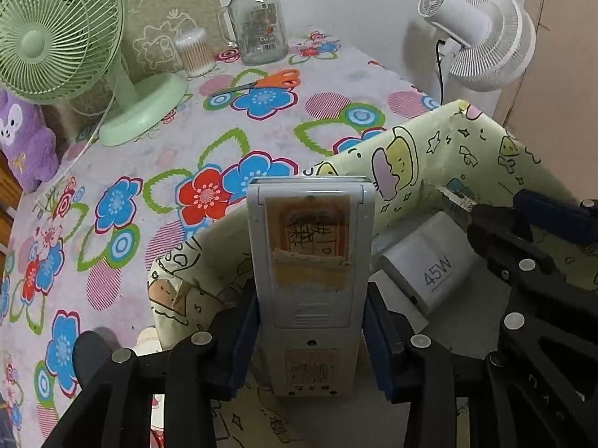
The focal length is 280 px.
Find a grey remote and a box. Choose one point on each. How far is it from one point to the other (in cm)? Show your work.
Grey remote: pixel (310, 257), depth ≈ 9.7 cm
Box: pixel (401, 167), depth ≈ 14.1 cm
Offset across the image ≈ 6.3 cm
Depth offset = 14.1 - 9.7 = 4.4 cm
Straight-line distance = sqrt(offset across the image^2 + depth offset^2) = sqrt(6.3^2 + 4.4^2) = 7.7 cm
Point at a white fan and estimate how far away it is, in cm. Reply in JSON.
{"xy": [482, 33], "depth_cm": 42.1}
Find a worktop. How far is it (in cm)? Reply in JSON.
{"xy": [137, 154], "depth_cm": 30.4}
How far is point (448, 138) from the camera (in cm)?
15.2
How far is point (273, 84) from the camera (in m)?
0.340
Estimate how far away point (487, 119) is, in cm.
12.8
